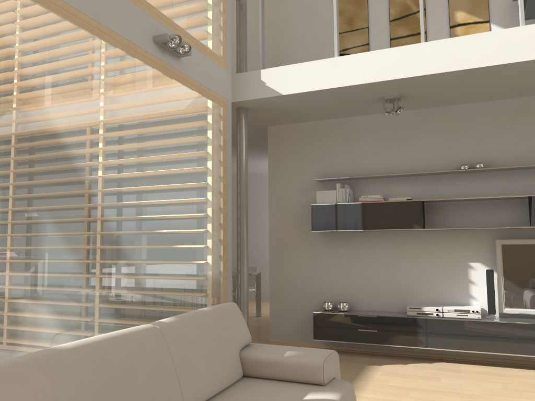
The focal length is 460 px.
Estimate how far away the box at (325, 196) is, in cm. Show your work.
Edge pixels: (316, 197), (336, 196)
Real size ≈ 23.1 cm
Size in pixels = √((336 − 316)² + (197 − 196)²) = 20 px
Distance from the camera = focal length × real size ÷ size in pixels = 460 × 23.1 ÷ 20 = 531.3 cm
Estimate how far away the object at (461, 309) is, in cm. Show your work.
Edge pixels: (443, 309), (480, 310)
Real size ≈ 38.3 cm
Size in pixels = √((480 − 443)² + (310 − 309)²) = 37 px
Distance from the camera = focal length × real size ÷ size in pixels = 460 × 38.3 ÷ 37 = 476.2 cm
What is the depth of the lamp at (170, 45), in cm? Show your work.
Edge pixels: (158, 34), (190, 55)
Real size ≈ 31.1 cm
Size in pixels = √((190 − 158)² + (55 − 34)²) = 38 px
Distance from the camera = focal length × real size ÷ size in pixels = 460 × 31.1 ÷ 38 = 376.5 cm
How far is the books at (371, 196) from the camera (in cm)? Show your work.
Edge pixels: (361, 196), (383, 196)
Real size ≈ 24.2 cm
Size in pixels = 383 − 361 = 22 px
Distance from the camera = focal length × real size ÷ size in pixels = 460 × 24.2 ÷ 22 = 506.0 cm
